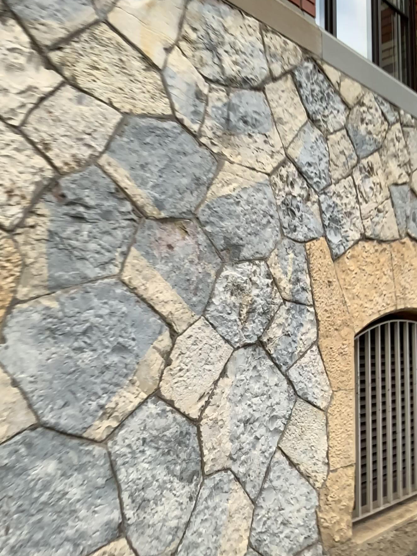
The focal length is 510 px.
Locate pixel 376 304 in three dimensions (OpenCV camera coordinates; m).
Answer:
(0.90, 0.14, 2.71)

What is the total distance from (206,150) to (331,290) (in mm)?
971

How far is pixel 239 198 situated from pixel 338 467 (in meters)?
1.38

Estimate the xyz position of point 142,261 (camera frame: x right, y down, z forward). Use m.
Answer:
(-0.22, -0.05, 1.68)

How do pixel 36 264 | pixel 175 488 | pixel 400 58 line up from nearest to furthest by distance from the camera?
pixel 36 264 → pixel 175 488 → pixel 400 58

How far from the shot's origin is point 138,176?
66.0 inches

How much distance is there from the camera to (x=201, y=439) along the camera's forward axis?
1811 millimetres

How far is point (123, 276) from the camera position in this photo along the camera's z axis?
5.32 ft

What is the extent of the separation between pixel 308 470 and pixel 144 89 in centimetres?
169

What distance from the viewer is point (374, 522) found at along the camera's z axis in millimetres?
2622

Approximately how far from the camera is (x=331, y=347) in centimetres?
242

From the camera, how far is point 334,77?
2.55 meters

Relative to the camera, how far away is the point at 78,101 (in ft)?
5.03

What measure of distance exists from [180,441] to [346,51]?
2187 mm

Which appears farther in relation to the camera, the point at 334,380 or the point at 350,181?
the point at 350,181

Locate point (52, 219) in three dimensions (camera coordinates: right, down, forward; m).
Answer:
(-0.45, -0.17, 1.46)

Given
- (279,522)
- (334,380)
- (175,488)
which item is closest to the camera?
(175,488)

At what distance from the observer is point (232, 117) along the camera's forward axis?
2023 mm

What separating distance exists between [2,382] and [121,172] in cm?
73

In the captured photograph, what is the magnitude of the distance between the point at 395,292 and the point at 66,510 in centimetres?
206

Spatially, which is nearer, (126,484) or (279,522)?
(126,484)

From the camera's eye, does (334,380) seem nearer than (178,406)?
No

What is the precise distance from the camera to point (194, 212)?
6.08 ft
